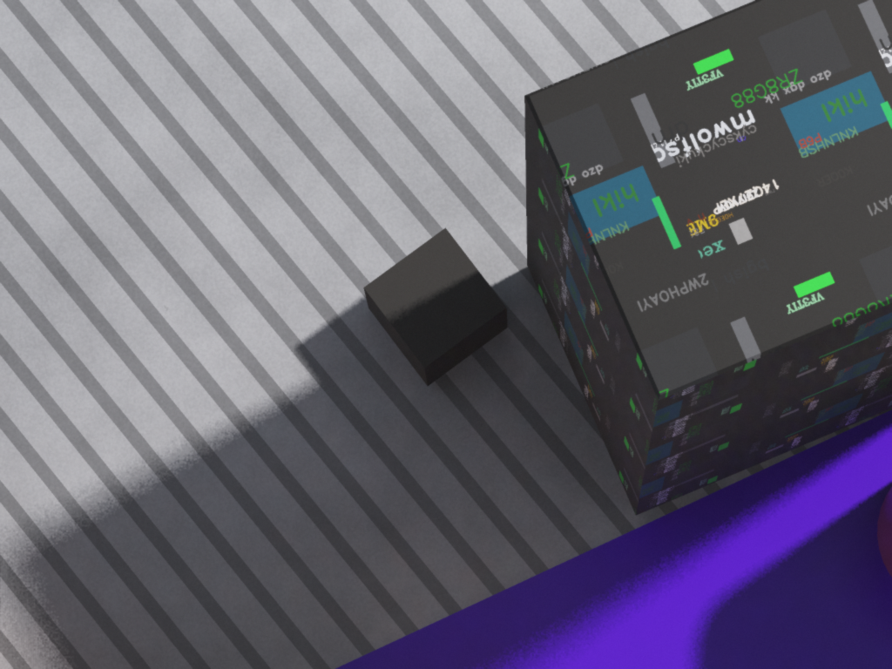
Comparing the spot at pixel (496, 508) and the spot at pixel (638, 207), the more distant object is the spot at pixel (496, 508).
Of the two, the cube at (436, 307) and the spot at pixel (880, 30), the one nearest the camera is the spot at pixel (880, 30).
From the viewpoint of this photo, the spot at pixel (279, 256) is 0.90 m away.
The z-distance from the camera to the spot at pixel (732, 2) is 0.91 m.
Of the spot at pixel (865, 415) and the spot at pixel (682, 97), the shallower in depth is the spot at pixel (682, 97).
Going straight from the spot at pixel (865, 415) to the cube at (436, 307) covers 0.11 m.
